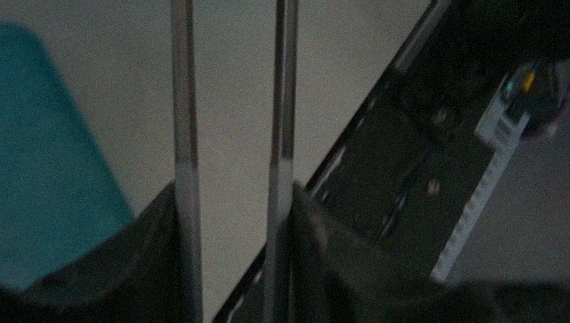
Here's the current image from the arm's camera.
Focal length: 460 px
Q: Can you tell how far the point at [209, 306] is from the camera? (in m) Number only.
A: 0.288
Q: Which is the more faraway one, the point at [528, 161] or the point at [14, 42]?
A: point at [528, 161]
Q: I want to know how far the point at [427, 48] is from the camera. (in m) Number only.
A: 0.361
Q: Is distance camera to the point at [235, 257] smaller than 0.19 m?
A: no
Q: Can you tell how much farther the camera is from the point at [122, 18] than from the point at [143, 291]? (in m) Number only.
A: 0.195
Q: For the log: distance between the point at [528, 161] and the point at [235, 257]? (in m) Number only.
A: 0.267
